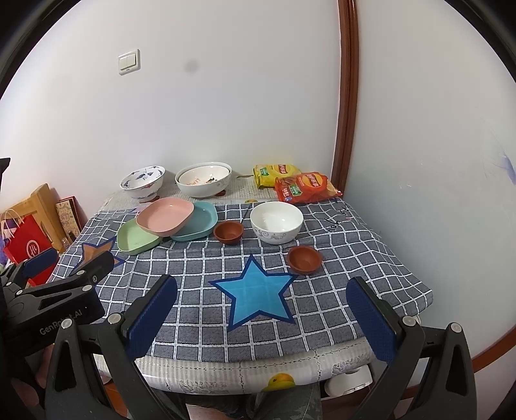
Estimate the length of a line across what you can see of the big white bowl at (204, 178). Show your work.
Physical size ≈ 18.3 cm
Edges: (177, 186), (233, 174)
Size in pixels = √((233 − 177)² + (186 − 174)²) = 57 px
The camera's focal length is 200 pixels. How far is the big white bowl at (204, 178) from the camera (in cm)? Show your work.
Depth = focal length × physical size ÷ size in pixels = 200 × 18.3 ÷ 57 = 64.2 cm
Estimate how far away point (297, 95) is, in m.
0.624
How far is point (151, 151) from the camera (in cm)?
65.9
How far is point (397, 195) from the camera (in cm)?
49.7
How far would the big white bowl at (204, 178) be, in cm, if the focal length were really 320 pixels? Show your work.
Depth = focal length × physical size ÷ size in pixels = 320 × 18.3 ÷ 57 = 102.7 cm
